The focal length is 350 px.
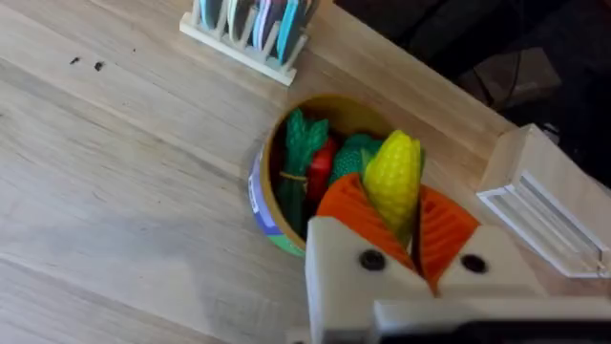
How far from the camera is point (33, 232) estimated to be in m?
0.268

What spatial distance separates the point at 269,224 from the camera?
276 millimetres

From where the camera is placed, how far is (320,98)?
28.6 centimetres

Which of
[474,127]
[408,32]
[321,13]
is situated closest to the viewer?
[321,13]

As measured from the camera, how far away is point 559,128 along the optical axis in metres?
2.053

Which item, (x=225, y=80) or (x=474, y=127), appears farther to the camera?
(x=474, y=127)

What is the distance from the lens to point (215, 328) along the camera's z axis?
29.8 cm

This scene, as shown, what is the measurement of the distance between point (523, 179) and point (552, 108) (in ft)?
6.854

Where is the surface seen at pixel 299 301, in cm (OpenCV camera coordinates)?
(-0.3, 12.0, 33.0)

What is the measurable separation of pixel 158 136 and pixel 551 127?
2342mm

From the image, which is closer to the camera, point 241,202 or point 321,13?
point 241,202

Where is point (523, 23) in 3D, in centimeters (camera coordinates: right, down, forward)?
(79.7, -54.9, 125.4)

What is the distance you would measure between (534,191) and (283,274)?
335 millimetres

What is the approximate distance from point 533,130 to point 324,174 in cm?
32.6

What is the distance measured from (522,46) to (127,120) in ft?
7.995

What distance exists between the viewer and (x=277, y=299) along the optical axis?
1.061 feet

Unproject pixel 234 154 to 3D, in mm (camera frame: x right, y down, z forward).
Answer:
(-68, -21, 346)

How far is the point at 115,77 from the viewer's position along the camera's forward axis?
32.3 centimetres

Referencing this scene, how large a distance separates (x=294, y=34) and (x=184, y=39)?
119 mm

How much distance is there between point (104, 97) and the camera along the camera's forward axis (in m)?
0.314

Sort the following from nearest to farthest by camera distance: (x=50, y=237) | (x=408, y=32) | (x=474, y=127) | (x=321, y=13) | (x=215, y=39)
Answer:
(x=50, y=237) → (x=215, y=39) → (x=321, y=13) → (x=474, y=127) → (x=408, y=32)

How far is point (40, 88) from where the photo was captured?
0.975 feet

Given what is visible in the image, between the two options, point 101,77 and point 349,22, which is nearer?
point 101,77
